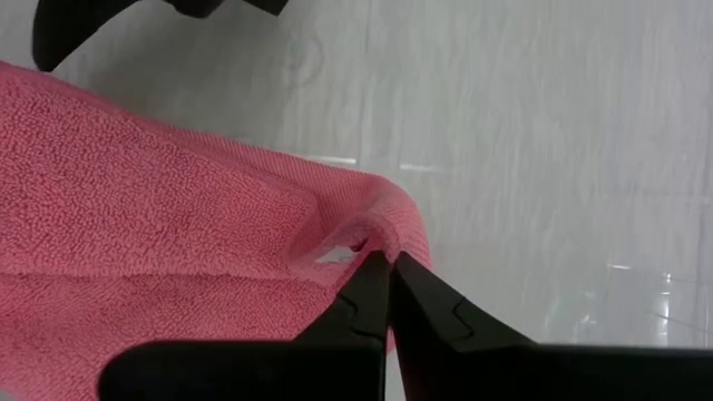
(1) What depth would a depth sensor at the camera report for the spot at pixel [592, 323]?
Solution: 9.6 inches
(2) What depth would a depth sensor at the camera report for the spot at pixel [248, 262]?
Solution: 7.6 inches
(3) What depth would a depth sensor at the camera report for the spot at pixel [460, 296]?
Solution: 3.0 inches
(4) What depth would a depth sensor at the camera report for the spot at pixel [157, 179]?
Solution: 7.1 inches
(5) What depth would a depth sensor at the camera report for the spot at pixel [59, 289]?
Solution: 6.9 inches
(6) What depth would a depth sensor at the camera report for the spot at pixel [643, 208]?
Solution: 10.0 inches
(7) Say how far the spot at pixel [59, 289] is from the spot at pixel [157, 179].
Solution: 2.8 inches
